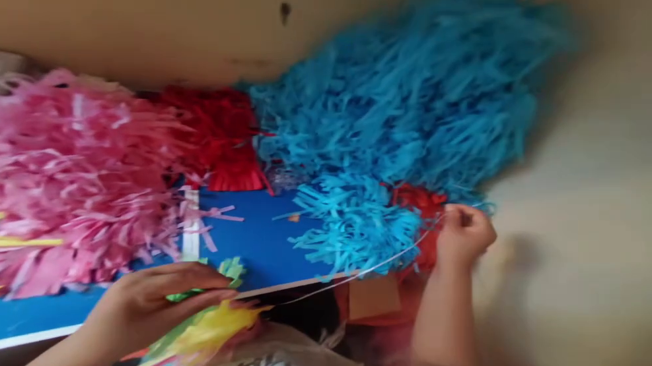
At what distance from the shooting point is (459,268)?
0.934 ft

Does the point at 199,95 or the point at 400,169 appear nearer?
the point at 400,169

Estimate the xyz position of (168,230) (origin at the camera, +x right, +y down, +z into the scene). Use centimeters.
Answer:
(-25.5, 10.2, 33.1)

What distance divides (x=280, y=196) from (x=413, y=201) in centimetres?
30.3

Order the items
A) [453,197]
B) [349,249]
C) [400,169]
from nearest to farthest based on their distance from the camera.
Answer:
[349,249] → [400,169] → [453,197]

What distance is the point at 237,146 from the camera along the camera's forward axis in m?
0.42

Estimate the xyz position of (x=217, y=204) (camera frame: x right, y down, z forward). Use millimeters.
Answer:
(-205, 54, 391)

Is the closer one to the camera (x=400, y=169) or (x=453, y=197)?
(x=400, y=169)

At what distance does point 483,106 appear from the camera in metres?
0.36

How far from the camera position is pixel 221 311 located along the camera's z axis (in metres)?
0.27

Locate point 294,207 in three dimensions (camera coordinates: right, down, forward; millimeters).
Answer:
(-66, 69, 424)

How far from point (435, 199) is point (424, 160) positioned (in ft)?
0.42

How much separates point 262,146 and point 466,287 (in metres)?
0.48

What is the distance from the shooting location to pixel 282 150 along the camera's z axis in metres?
0.45

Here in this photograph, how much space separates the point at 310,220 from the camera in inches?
16.29

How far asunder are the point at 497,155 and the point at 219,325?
0.59 metres

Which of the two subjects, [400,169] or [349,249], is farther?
[400,169]

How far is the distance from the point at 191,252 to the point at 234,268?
0.08m

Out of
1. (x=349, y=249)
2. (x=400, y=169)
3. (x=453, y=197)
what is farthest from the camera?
(x=453, y=197)

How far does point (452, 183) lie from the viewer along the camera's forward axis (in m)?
0.46

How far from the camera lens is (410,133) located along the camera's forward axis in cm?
38.9

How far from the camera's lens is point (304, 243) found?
1.246 ft

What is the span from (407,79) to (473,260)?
0.38m
